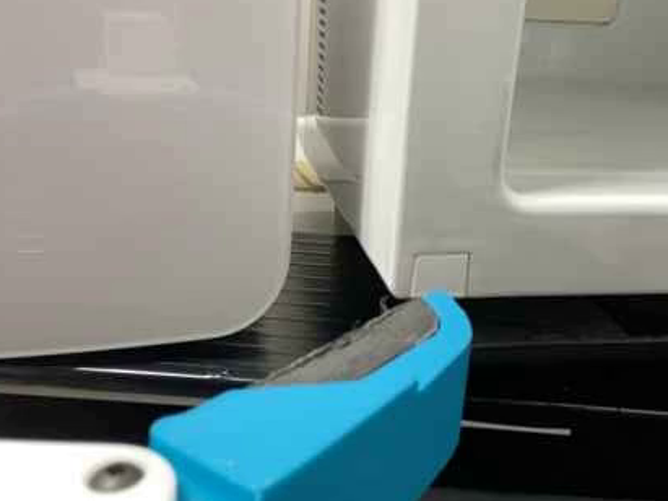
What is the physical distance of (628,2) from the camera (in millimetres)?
484

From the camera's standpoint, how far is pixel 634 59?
49.8cm

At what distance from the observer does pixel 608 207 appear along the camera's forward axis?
23.8 centimetres

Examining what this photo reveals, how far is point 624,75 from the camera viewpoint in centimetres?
50.2

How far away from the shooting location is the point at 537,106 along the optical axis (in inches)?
16.87

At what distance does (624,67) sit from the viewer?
500mm

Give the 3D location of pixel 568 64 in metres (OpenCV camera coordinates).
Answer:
(0.160, -0.127, 0.496)

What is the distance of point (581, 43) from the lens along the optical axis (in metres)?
0.491

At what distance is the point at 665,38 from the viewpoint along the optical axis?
0.493 meters

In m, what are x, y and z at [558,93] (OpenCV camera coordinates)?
(0.143, -0.100, 0.464)

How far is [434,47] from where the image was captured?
0.209m
